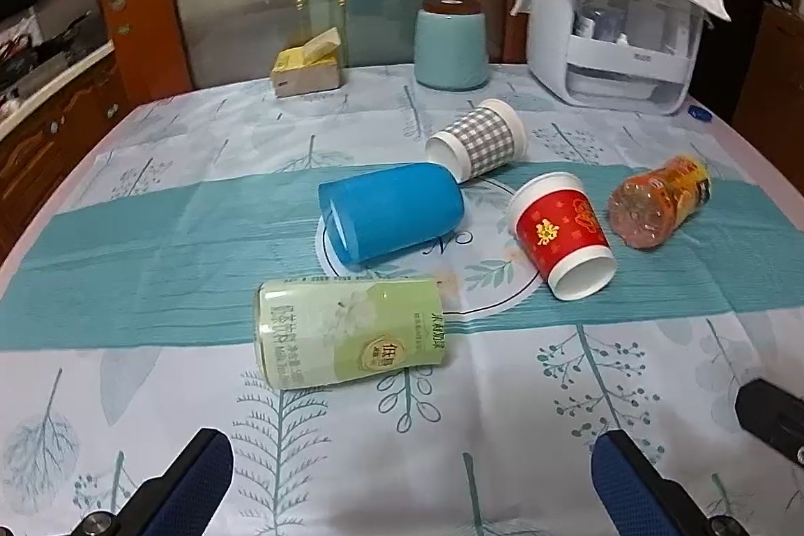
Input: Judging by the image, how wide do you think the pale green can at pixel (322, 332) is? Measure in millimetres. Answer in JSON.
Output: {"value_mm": 57}
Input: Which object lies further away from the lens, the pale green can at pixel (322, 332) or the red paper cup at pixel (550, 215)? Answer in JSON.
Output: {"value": "red paper cup"}
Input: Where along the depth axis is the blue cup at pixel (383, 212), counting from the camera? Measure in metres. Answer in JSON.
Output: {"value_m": 0.302}
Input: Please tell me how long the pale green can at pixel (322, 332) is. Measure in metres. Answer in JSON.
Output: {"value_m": 0.103}
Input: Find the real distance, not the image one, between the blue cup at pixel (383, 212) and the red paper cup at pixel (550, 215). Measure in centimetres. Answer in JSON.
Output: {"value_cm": 12.0}
